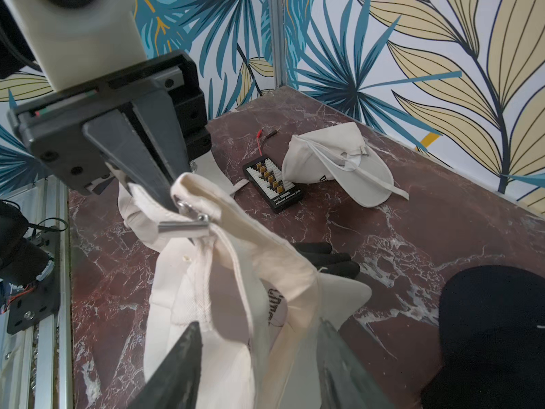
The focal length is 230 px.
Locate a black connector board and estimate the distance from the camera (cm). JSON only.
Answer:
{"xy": [274, 186], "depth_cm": 47.0}

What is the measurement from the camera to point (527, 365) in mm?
211

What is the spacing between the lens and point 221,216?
10.4cm

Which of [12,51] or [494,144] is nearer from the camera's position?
[12,51]

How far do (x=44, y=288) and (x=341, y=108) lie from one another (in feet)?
2.551

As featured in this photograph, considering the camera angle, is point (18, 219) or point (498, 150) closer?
point (18, 219)

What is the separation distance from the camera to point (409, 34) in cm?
45.9

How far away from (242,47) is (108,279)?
68.9 centimetres

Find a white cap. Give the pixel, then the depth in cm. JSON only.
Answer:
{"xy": [339, 167], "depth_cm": 41.8}

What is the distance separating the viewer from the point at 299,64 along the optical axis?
737 mm

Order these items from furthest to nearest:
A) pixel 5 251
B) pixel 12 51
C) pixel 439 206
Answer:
pixel 439 206 → pixel 5 251 → pixel 12 51

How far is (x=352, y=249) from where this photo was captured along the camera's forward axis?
388mm

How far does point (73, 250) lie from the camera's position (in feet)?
1.418

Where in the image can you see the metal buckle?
[184, 225]

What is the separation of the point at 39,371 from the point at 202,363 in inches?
15.83

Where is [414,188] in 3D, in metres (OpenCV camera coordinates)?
(0.269, -0.029, 0.457)

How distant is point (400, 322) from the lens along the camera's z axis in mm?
318

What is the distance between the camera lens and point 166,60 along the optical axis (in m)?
0.136

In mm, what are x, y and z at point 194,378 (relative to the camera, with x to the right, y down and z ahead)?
(-29, 59, 83)

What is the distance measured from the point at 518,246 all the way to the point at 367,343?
277mm
